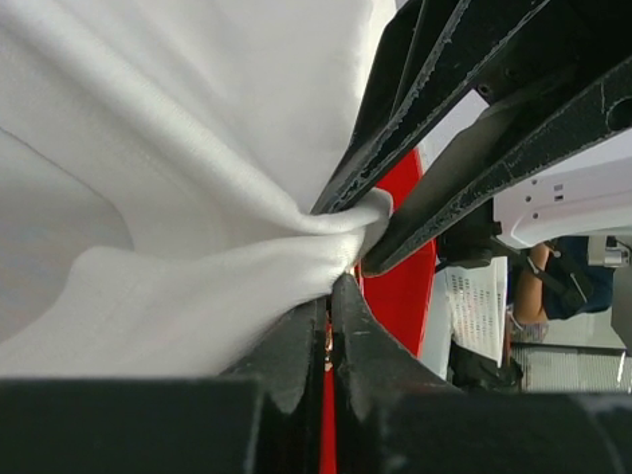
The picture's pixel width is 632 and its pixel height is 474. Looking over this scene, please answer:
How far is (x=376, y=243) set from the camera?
0.156 m

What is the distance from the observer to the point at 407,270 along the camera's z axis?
502 mm

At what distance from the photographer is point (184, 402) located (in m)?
0.034

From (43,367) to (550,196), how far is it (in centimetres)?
44.9

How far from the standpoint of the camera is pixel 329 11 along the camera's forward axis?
29.9 cm

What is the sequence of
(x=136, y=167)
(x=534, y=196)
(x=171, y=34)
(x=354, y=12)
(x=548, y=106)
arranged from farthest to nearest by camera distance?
(x=534, y=196)
(x=354, y=12)
(x=171, y=34)
(x=136, y=167)
(x=548, y=106)

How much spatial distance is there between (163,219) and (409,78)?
0.096 meters

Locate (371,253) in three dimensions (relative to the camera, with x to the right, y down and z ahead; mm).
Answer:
(16, 5, 156)

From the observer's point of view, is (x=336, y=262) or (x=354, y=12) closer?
(x=336, y=262)

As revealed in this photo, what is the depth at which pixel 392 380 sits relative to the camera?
77 mm

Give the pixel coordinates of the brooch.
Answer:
(330,345)

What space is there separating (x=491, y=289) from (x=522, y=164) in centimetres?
92.9

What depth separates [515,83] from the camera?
141 mm

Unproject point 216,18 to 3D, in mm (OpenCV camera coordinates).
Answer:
(-54, -119, 283)

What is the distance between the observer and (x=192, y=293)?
13.9 cm

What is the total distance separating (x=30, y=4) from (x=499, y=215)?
1.464 ft

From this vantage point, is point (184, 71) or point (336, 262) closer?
point (336, 262)

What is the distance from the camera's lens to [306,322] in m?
0.103
